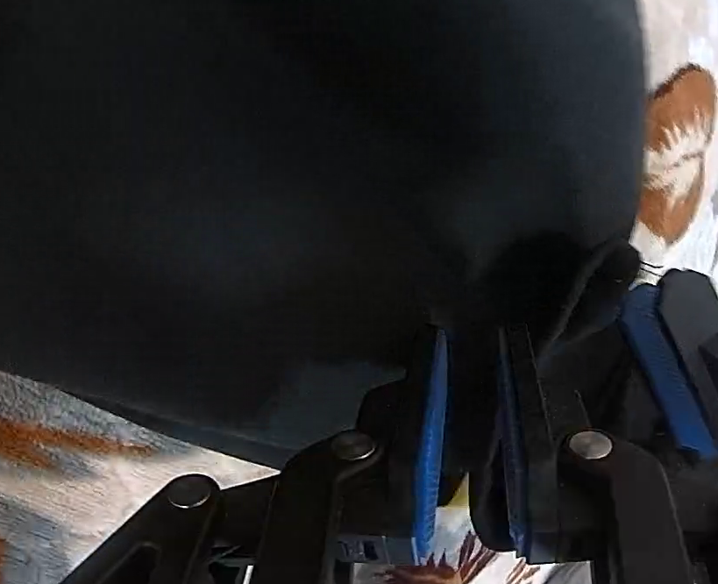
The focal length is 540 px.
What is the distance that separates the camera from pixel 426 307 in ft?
0.380

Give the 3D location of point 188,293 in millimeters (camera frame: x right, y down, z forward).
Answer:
(-30, 1, 91)

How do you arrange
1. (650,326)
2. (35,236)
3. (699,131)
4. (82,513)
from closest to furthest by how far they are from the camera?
(35,236), (82,513), (650,326), (699,131)

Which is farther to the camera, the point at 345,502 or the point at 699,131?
the point at 699,131

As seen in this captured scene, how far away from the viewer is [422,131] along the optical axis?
9.6 centimetres

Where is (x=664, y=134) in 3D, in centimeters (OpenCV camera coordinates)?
(14.3, -7.2, 21.8)

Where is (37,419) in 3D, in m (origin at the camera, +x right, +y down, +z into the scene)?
(-0.063, 0.027, 0.089)

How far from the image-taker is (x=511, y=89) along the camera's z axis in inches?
3.80

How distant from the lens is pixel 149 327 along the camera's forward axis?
9.1 centimetres

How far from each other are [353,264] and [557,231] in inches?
2.08

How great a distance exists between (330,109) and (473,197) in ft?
0.122

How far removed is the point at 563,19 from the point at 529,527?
9.4cm

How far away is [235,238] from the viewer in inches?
3.53

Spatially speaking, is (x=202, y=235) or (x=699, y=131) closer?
(x=202, y=235)

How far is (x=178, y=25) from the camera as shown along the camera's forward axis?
7.1cm

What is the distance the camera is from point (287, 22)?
0.254 feet

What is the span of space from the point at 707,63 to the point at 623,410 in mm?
209

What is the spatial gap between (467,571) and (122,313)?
0.265m

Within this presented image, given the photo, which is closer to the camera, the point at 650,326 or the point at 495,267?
the point at 495,267

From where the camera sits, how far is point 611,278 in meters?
0.137

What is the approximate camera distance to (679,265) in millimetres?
321

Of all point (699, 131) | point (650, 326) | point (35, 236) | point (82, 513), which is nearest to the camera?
point (35, 236)

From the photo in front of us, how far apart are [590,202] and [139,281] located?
0.102m
